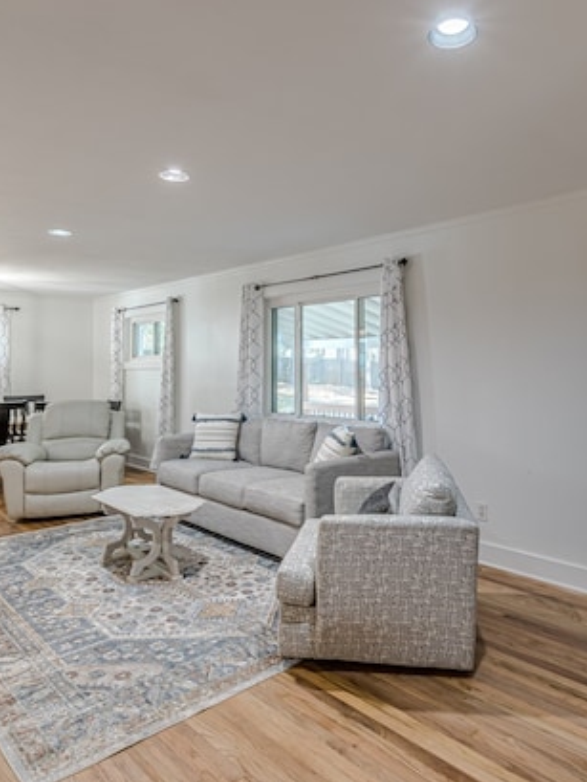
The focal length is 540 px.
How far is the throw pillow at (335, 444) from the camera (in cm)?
403.9
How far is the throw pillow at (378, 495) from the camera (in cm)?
284.6
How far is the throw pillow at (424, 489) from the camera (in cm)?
257.8
